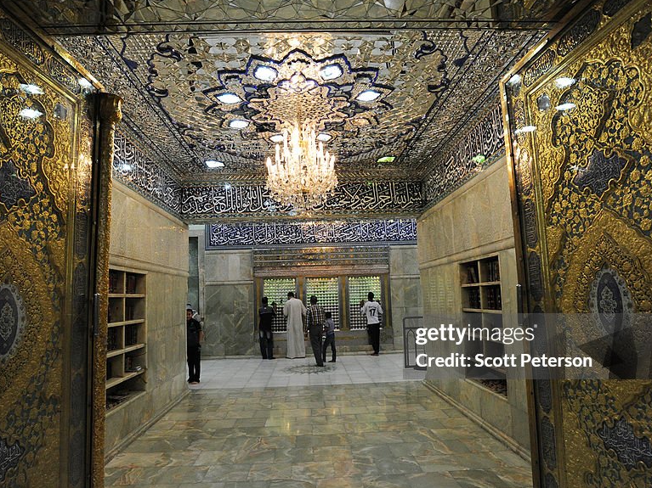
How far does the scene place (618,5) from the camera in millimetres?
1554

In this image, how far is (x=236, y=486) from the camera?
2717 millimetres

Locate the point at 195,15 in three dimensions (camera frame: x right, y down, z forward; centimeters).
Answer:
(-55, -96, 176)

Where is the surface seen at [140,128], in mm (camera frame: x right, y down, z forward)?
(-1807, -1122, 4063)

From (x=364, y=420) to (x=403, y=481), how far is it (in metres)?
1.45

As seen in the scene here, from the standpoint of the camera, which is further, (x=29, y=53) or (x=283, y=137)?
(x=283, y=137)

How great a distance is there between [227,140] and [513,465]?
3.95 m

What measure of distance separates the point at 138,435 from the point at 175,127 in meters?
2.97

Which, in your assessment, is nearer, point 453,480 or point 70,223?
point 70,223

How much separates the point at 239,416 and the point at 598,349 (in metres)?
3.74

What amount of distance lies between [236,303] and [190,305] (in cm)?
124

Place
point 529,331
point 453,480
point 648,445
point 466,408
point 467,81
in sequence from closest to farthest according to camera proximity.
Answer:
point 648,445
point 529,331
point 453,480
point 467,81
point 466,408

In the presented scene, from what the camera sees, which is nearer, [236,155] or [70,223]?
[70,223]

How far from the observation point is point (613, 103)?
1566 mm

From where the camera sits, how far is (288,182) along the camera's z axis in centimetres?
413

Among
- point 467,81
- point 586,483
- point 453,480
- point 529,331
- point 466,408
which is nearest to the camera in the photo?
point 586,483

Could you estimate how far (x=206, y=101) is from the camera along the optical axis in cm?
363

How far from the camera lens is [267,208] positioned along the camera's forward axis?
562cm

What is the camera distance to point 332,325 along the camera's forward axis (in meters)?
7.91

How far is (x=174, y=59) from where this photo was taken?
2.97m

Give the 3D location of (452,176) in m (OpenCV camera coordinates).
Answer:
(1.41, -0.75, 4.73)

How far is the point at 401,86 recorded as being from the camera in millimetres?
3504

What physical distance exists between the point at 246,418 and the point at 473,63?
391cm
